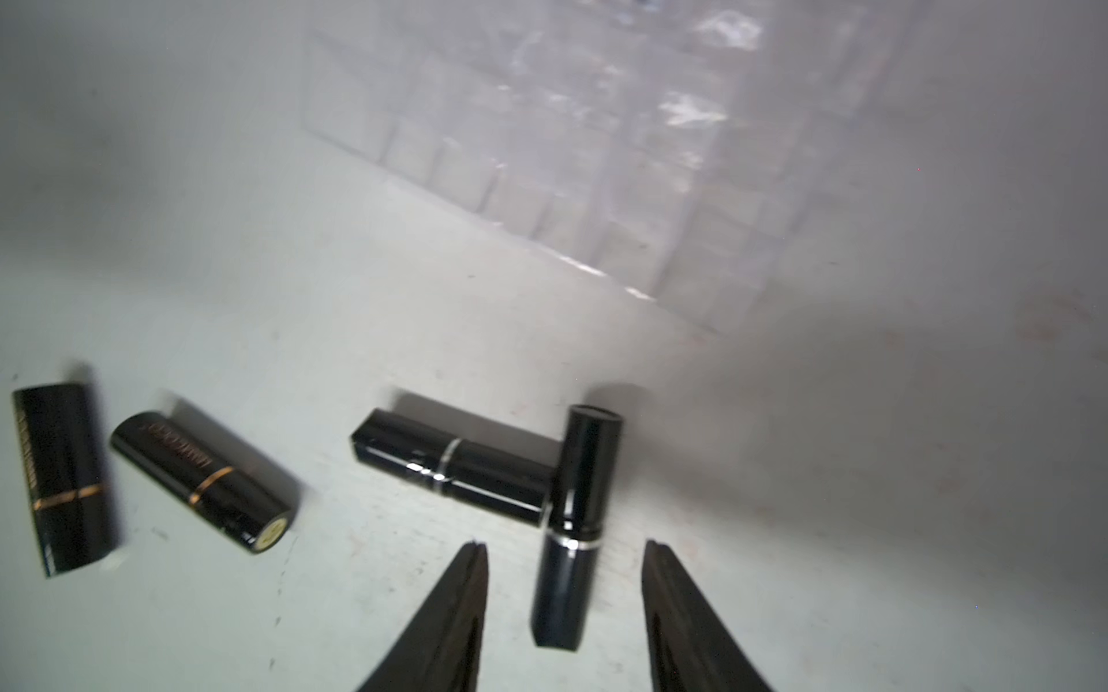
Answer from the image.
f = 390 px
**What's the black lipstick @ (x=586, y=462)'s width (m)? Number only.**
0.02

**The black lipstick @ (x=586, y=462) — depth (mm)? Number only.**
130

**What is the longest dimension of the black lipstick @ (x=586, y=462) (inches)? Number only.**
3

